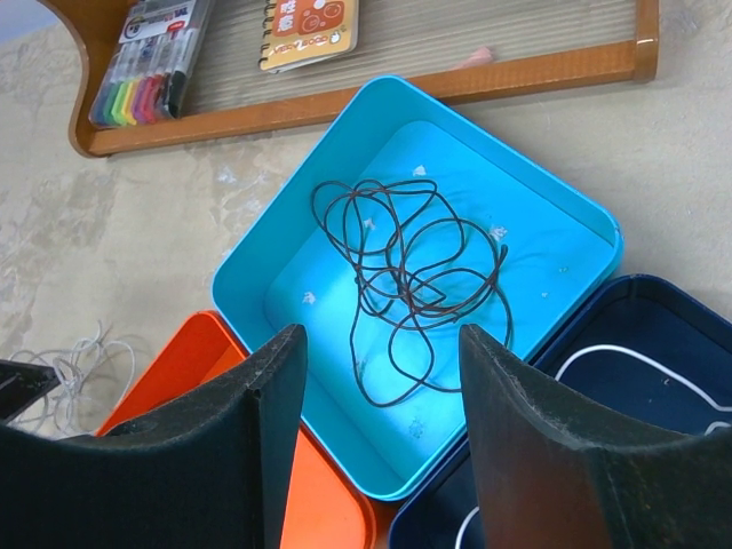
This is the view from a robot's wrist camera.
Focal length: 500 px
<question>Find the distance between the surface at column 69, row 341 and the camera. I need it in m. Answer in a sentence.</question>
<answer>The distance from the camera to the surface at column 69, row 341 is 0.467 metres.</answer>
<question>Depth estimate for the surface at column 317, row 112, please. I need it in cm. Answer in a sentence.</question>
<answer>In this image, the depth of the surface at column 317, row 112 is roughly 36.6 centimetres.</answer>
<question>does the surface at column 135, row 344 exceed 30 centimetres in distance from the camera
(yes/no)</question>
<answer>yes</answer>
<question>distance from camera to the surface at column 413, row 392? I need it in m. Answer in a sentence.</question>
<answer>From the viewpoint of this photo, the surface at column 413, row 392 is 0.304 metres away.</answer>
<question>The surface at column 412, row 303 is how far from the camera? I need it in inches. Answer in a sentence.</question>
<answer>Relative to the camera, the surface at column 412, row 303 sits at a depth of 12.4 inches.</answer>
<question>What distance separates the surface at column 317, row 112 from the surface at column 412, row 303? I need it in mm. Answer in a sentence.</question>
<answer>From the surface at column 317, row 112 to the surface at column 412, row 303 it is 160 millimetres.</answer>
